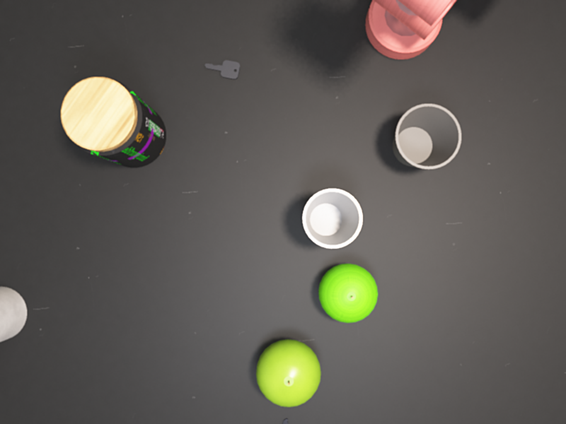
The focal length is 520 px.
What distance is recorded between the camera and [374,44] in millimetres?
701

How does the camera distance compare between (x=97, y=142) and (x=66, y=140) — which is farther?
(x=66, y=140)

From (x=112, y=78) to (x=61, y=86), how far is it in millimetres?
70

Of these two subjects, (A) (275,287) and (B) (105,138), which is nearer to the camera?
(B) (105,138)

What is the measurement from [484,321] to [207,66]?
511mm

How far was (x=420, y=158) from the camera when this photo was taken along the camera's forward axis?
0.703m

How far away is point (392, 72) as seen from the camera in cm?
71.1

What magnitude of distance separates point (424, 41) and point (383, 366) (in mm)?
433

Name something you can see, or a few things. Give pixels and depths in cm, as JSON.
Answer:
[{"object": "key", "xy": [226, 69], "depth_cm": 70.8}, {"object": "cup", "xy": [332, 218], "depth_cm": 70.1}, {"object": "jar", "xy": [112, 122], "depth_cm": 56.2}]

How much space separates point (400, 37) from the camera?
0.677 meters

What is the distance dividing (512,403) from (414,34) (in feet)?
1.660

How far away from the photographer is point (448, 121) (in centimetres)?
64.6

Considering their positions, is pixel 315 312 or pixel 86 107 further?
pixel 315 312

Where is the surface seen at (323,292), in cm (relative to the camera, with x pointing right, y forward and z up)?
(5.1, 65.0, -10.1)

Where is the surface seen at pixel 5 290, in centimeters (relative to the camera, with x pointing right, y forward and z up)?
(-36.7, 68.8, -10.3)

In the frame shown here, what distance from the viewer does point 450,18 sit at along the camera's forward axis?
71.3 centimetres

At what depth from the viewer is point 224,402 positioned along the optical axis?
0.698 m

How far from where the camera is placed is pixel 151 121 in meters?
0.621
